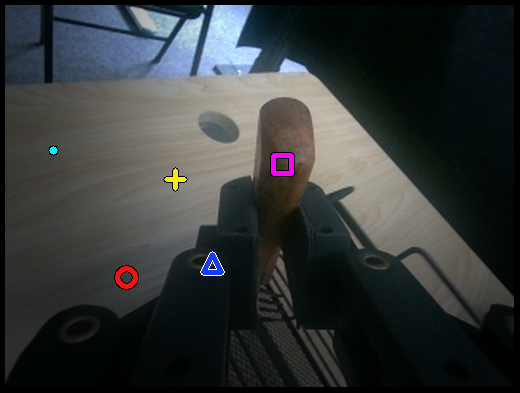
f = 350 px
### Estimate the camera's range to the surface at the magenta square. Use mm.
79 mm.

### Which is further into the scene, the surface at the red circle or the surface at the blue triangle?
The surface at the red circle.

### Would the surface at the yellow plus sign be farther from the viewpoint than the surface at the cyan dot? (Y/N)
Y.

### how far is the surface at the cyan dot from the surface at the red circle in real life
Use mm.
127 mm.

